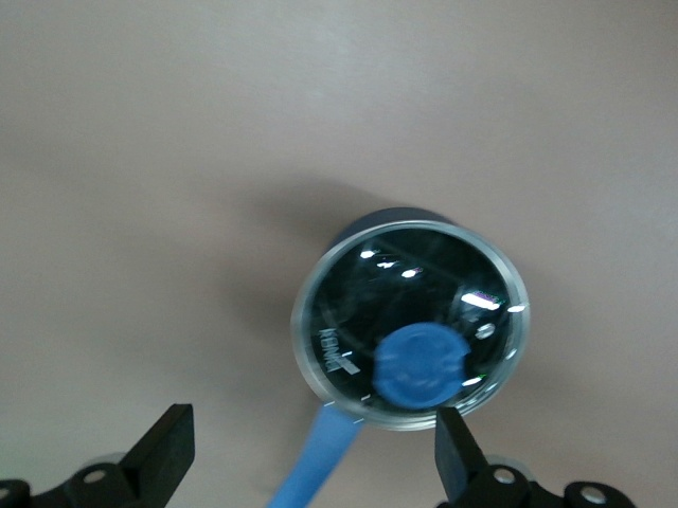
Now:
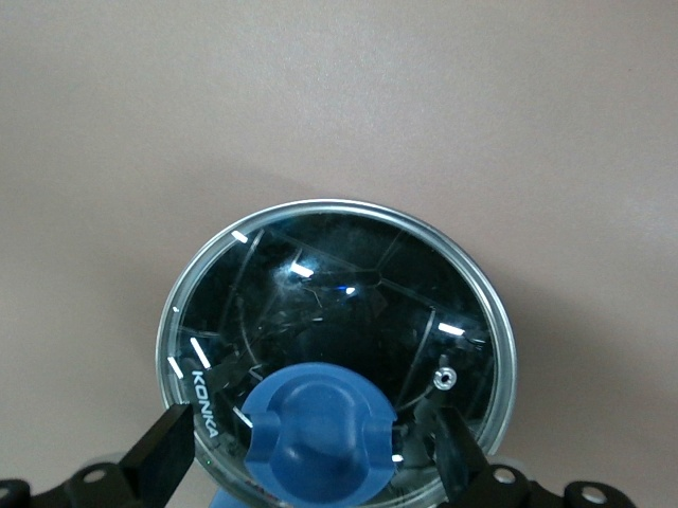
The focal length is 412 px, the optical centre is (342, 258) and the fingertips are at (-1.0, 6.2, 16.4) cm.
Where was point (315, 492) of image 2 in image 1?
[414, 397]
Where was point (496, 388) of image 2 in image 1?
[510, 338]
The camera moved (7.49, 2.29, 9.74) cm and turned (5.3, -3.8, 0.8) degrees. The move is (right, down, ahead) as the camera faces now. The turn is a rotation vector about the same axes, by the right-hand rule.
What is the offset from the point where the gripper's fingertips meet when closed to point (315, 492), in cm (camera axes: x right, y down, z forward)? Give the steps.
In image 1: (414, 397)
Lens distortion: small
Corrected for the turn = (414, 397) rotated by (-5.3, 3.8, -0.8) degrees = (448, 442)
Disparity in x = 448 - 315 = 133 px
Pixels from centre = 448 - 342 = 106 px
Depth = (focal length * move right - pixels from centre * move ahead) / disparity = (412 * 7.49 - 106 * 9.74) / 133 = (3085.88 - 1032.44) / 133 = 2053.44 / 133 = 15.4 cm
Right of the camera = (x - centre x) * depth / focal length = (315 - 342) * 15.4 / 412 = -1.0 cm
Down from the camera = (y - centre y) * depth / focal length = (492 - 258) * 15.4 / 412 = 8.7 cm
From the fingertips = (right, down, depth) - fingertips = (-1.0, 8.7, 15.4) - (-1.0, 6.2, 16.4) = (0.0, 2.5, -1.0) cm
If I closed now, would that point be between the fingertips? no
